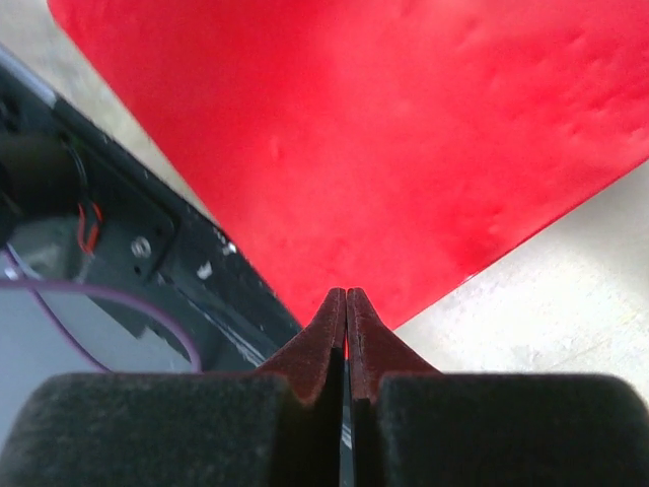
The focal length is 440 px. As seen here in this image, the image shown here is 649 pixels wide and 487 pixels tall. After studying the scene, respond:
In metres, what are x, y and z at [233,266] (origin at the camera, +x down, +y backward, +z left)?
(0.017, -0.323, 0.065)

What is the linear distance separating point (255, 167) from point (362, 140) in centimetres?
5.6

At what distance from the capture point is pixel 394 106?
0.625 feet

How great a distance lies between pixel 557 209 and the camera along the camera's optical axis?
17.5 cm

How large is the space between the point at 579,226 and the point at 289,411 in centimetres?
25.0

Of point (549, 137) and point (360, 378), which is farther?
point (549, 137)

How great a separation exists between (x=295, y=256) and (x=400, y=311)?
0.059m

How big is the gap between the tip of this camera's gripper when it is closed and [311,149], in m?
0.087

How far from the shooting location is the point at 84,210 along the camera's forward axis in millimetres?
344

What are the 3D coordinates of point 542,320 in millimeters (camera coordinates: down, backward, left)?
(47, -262, -134)

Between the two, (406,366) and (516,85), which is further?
(516,85)

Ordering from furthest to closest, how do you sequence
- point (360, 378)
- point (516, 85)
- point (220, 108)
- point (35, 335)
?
point (35, 335)
point (220, 108)
point (516, 85)
point (360, 378)

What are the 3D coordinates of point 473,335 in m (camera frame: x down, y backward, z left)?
(0.060, -0.280, -0.097)

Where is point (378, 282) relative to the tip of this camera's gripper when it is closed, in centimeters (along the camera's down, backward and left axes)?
(0.1, -6.1, -1.9)

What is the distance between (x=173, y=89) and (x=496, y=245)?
172 mm

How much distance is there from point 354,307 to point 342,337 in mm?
22

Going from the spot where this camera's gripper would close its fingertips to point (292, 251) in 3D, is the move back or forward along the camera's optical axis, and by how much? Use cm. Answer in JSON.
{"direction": "forward", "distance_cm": 7.5}

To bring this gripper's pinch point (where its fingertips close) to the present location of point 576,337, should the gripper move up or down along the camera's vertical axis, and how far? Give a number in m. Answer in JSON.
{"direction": "down", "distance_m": 0.040}

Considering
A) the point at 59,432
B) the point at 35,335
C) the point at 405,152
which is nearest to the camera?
the point at 59,432

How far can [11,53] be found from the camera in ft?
1.110

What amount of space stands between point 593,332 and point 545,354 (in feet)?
0.104

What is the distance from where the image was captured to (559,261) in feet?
0.817

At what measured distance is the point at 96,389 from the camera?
0.035 m

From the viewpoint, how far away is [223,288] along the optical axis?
1.087ft

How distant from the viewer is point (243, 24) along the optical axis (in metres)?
0.204

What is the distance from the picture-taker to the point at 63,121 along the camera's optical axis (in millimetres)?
336

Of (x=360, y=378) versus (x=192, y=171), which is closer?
(x=360, y=378)
